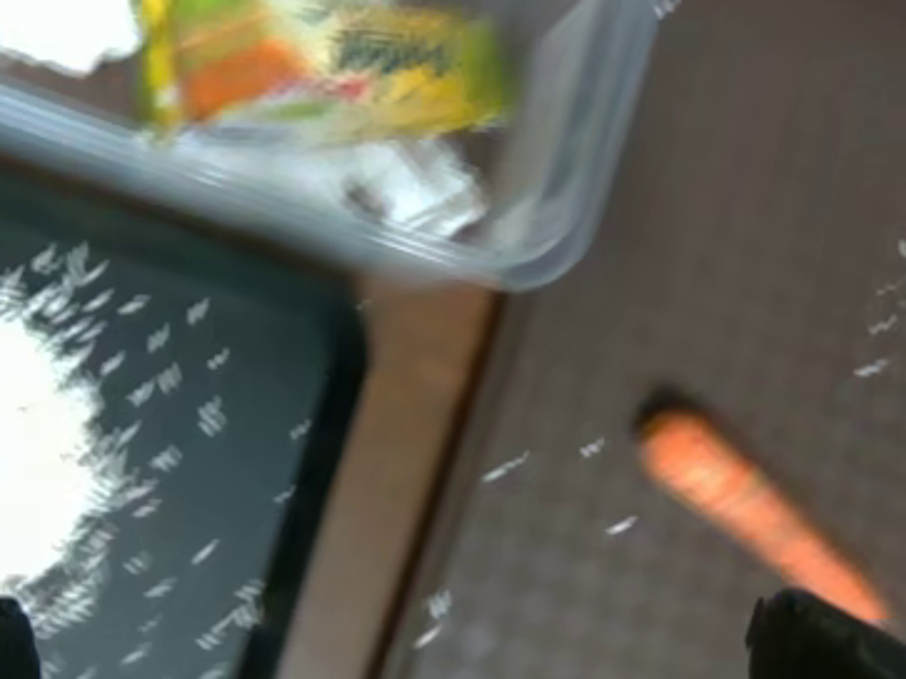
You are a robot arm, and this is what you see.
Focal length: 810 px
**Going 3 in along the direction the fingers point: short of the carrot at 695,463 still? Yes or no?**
yes

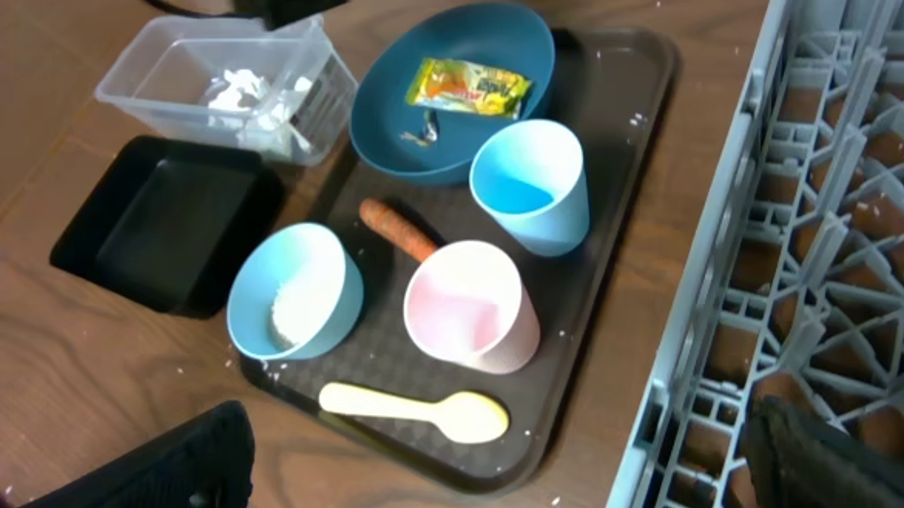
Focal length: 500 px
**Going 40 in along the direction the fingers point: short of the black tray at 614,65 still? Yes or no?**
no

